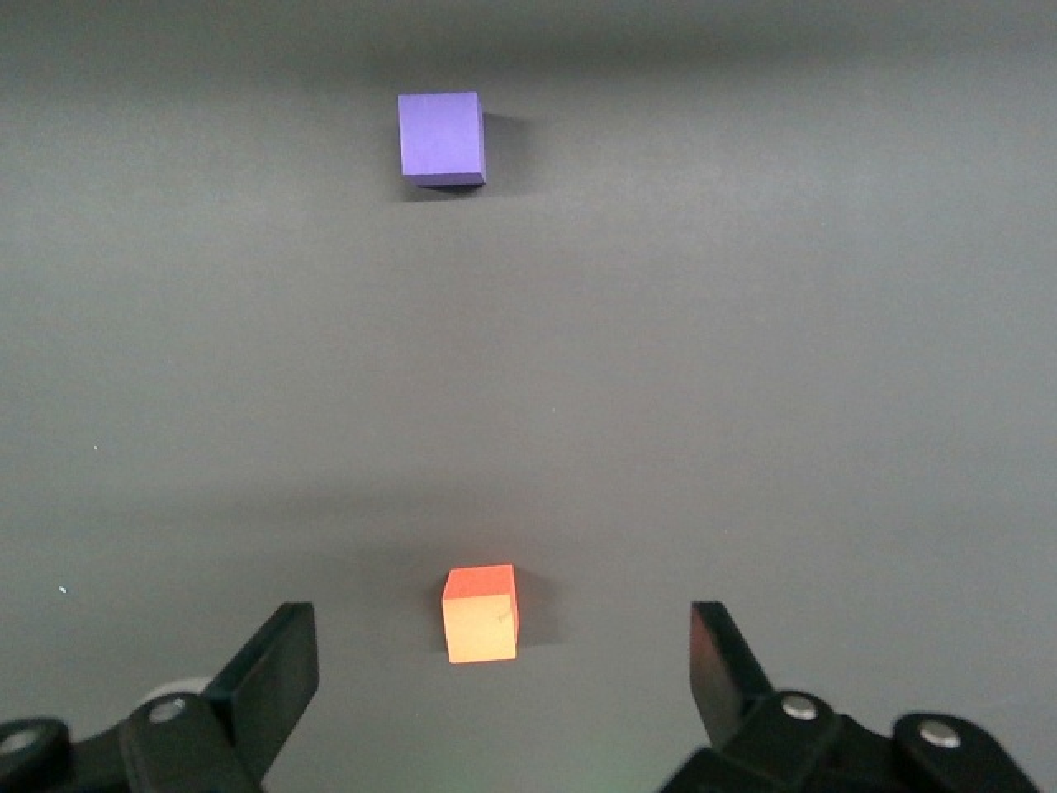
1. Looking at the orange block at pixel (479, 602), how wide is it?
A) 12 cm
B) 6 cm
B
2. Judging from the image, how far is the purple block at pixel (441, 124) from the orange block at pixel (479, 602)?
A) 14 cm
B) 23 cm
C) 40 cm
C
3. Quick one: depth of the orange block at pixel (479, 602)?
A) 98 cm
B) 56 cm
B
